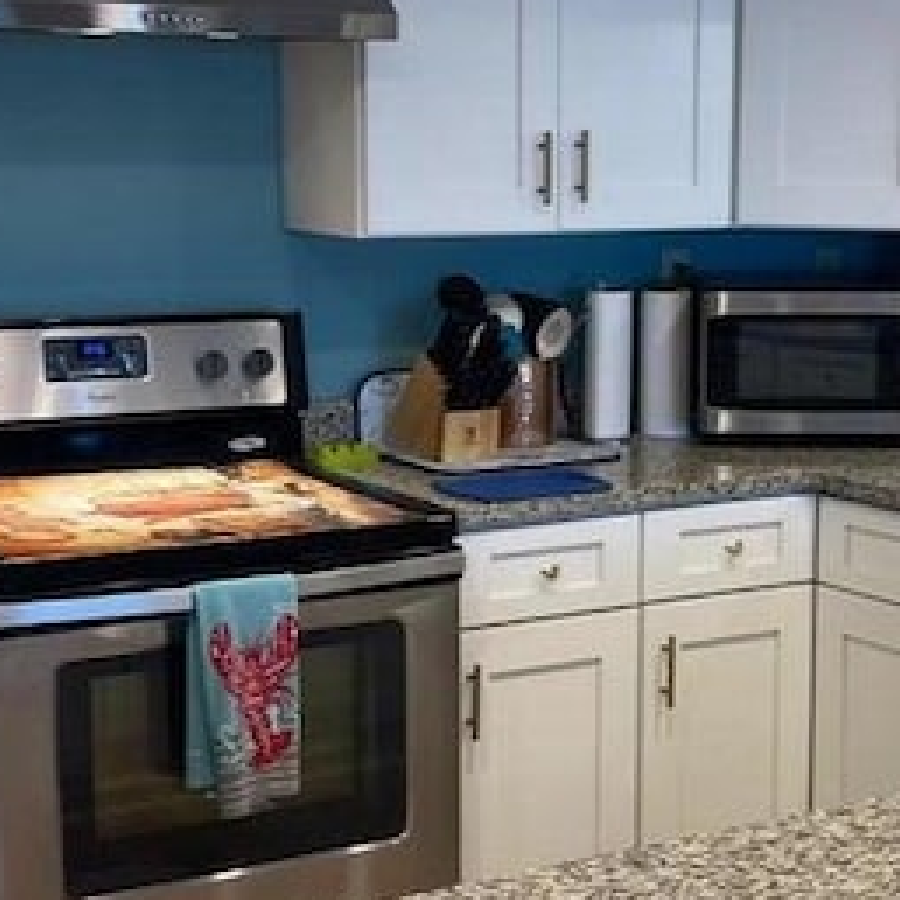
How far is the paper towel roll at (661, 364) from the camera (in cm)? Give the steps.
Endpoints: (665, 286), (665, 442)
True size ≈ 30.8 cm
Apparent size = 442 - 286 = 156 px
Focal length ≈ 2120 px
Depth = focal length × true size / apparent size = 2120 × 30.8 / 156 = 418.6 cm
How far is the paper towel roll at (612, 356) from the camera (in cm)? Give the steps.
Endpoints: (608, 288), (608, 444)
True size ≈ 30.3 cm
Apparent size = 444 - 288 = 156 px
Depth = focal length × true size / apparent size = 2120 × 30.3 / 156 = 411.8 cm
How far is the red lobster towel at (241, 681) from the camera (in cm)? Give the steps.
Endpoints: (243, 578), (241, 815)
True size ≈ 35.8 cm
Apparent size = √((243 - 241)² + (815 - 578)²) = 237 px
Depth = focal length × true size / apparent size = 2120 × 35.8 / 237 = 320.2 cm
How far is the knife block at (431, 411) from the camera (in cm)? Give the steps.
Endpoints: (388, 414), (504, 414)
True size ≈ 21.6 cm
Apparent size = 504 - 388 = 116 px
Depth = focal length × true size / apparent size = 2120 × 21.6 / 116 = 394.8 cm
